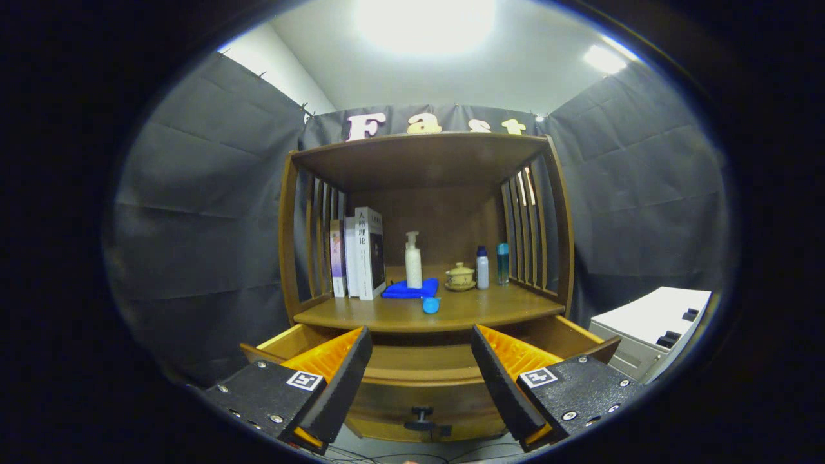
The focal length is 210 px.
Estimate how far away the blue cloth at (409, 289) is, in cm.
57.6
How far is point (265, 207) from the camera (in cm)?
86.1
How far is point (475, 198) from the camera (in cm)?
68.7
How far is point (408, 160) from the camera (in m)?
0.462
